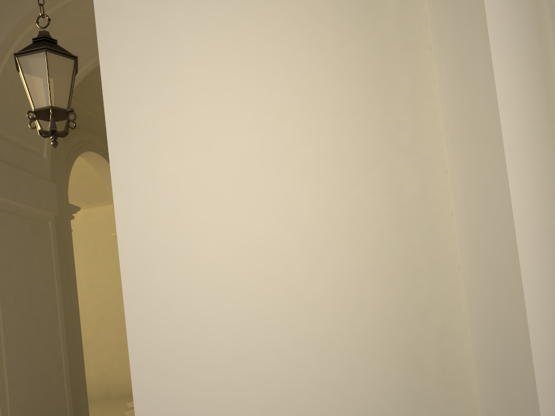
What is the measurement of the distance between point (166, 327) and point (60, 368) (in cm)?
679

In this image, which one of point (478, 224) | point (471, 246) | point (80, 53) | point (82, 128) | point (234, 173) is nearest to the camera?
point (478, 224)

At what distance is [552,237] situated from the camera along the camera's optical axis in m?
0.51

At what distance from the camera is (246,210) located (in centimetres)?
94

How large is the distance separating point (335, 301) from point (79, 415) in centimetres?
824

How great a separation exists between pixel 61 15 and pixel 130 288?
21.6ft

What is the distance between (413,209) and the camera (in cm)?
90

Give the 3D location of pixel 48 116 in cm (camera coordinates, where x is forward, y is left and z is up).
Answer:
(444, 172, 68)

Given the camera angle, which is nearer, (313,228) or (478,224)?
(478,224)

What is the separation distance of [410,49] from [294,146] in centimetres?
23

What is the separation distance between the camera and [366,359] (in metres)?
0.87

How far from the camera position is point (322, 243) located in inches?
35.9

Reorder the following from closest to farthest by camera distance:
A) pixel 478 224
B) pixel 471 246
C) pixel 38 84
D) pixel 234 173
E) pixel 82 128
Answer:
pixel 478 224, pixel 471 246, pixel 234 173, pixel 38 84, pixel 82 128

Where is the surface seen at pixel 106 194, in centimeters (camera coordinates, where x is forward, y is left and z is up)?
(1879, 555, 40)

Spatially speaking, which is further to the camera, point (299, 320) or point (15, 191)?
point (15, 191)

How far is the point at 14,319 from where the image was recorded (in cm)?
628

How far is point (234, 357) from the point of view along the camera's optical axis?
0.90 metres

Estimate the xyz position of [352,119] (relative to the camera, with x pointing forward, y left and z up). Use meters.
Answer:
(0.94, -0.12, 0.14)

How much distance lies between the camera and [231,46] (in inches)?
39.4

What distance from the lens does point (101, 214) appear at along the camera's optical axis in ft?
66.0

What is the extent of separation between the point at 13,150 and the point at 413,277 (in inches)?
274

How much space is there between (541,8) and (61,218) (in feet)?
30.8

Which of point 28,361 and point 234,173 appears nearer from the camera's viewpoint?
point 234,173
